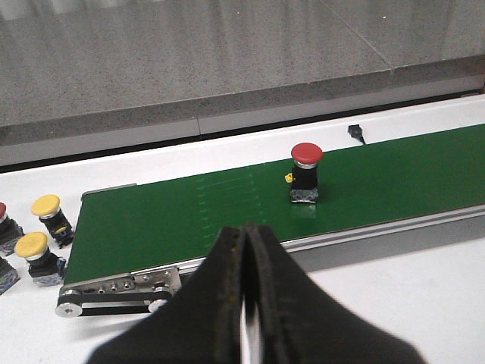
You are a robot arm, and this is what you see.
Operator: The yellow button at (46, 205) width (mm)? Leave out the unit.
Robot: 37
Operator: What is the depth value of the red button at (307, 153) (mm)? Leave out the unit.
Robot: 447
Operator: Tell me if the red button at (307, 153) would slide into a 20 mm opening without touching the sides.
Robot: Nope.
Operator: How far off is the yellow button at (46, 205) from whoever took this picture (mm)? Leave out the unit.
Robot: 514
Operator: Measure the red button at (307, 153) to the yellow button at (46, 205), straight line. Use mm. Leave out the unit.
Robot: 360
